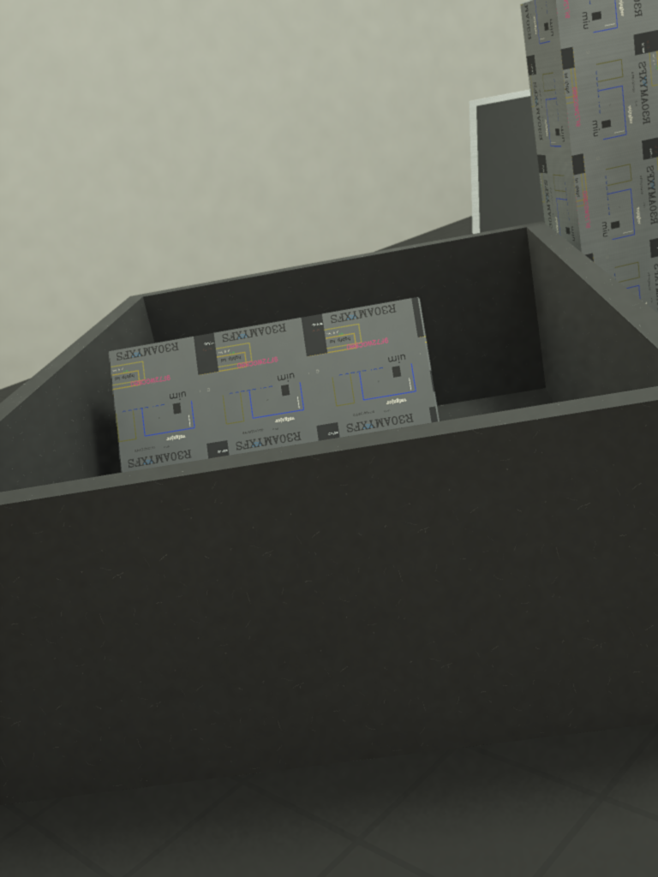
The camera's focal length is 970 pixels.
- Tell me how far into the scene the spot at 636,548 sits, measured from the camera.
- about 32 cm
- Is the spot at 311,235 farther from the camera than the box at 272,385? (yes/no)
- yes
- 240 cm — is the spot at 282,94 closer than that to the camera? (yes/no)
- no
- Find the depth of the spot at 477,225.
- about 122 cm
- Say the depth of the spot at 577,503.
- about 32 cm
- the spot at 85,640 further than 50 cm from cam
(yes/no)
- no
